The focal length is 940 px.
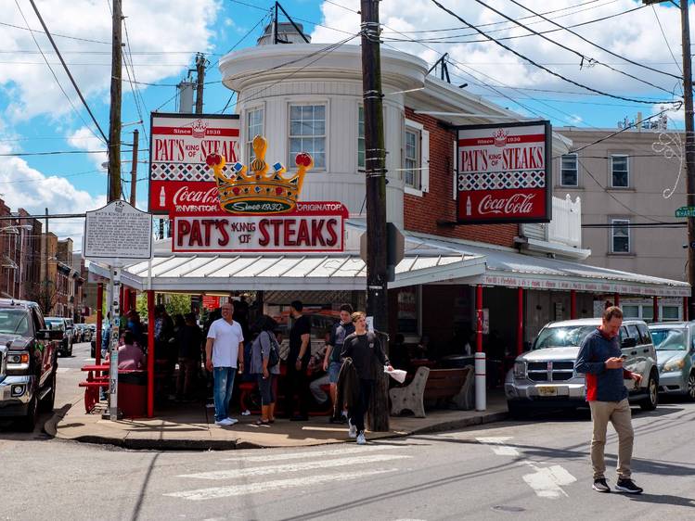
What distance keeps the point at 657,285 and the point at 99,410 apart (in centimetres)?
1609

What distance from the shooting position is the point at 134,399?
49.8 ft

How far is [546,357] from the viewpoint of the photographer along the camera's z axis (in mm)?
16345

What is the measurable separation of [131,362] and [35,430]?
178cm

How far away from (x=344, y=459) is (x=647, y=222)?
38.5m

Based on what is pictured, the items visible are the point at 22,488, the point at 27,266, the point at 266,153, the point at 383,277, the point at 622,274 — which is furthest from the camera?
the point at 27,266

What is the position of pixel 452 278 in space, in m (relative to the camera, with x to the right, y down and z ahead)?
(1.80, 0.31, 16.20)

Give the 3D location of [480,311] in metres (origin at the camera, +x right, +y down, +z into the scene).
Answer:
(2.35, 0.91, 16.72)

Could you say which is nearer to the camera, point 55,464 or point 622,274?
point 55,464

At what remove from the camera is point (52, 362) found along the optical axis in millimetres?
16810

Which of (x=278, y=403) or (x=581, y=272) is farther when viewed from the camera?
(x=581, y=272)

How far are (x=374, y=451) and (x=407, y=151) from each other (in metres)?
11.2

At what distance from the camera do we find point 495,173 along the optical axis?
2188 centimetres

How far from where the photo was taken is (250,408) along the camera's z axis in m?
16.5

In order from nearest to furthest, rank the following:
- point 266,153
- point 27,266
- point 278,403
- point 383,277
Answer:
1. point 383,277
2. point 278,403
3. point 266,153
4. point 27,266

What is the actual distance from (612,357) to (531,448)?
348 cm

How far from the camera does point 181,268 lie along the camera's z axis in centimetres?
1636

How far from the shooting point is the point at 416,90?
20.5 m

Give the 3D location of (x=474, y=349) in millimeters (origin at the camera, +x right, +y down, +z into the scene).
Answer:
(3161, 2203, 23486)

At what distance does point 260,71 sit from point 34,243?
62551mm

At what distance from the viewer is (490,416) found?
53.7 feet

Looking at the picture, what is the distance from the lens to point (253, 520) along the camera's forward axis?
7.44m

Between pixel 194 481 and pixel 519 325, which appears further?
pixel 519 325
